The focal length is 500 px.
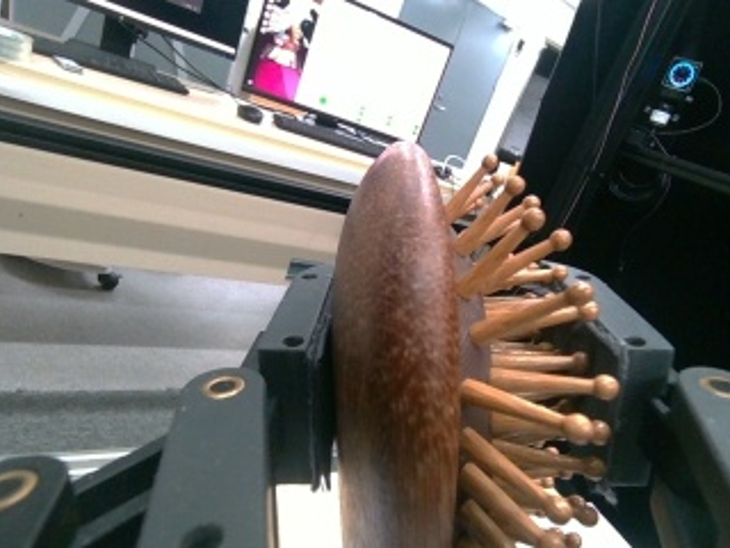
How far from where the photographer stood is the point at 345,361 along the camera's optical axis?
7.9cm

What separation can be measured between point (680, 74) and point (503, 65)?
3.73 meters

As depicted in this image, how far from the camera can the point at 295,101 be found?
1.57 metres

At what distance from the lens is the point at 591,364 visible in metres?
0.09

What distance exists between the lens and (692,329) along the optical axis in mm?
1167

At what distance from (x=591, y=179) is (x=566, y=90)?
243 millimetres

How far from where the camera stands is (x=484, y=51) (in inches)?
174.71

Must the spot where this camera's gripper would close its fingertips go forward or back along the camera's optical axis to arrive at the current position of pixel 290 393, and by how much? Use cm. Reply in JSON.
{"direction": "back", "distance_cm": 3.1}

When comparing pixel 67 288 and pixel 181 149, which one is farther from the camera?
pixel 67 288

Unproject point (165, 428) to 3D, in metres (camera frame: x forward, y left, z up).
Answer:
(1.273, 0.501, -0.389)

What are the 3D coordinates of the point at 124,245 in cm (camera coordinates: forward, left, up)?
(126.2, 59.7, 7.1)

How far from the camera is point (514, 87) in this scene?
461.4 centimetres

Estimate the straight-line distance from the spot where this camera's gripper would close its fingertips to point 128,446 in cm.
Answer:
127.8

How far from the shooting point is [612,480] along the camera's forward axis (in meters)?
0.08

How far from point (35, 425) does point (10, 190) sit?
0.53m

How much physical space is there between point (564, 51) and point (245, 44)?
0.91m

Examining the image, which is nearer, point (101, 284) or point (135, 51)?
point (135, 51)

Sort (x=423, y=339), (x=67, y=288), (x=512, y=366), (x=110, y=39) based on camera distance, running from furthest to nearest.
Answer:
(x=67, y=288) > (x=110, y=39) > (x=512, y=366) > (x=423, y=339)

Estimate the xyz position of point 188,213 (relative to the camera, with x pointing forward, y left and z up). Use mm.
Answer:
(1279, 446, 153)

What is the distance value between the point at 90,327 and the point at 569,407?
167.7cm

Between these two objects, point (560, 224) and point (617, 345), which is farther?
point (560, 224)

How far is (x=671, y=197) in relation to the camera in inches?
48.53

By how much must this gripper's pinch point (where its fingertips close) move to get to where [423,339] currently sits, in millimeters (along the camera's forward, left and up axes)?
(-43, 7, -2)

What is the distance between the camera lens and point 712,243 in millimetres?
1134

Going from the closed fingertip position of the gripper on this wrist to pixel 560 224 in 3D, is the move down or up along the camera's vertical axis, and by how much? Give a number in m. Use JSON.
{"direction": "up", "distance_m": 0.138}

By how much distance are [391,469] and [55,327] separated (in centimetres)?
166.9

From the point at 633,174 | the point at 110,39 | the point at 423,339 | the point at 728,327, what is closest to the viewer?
the point at 423,339
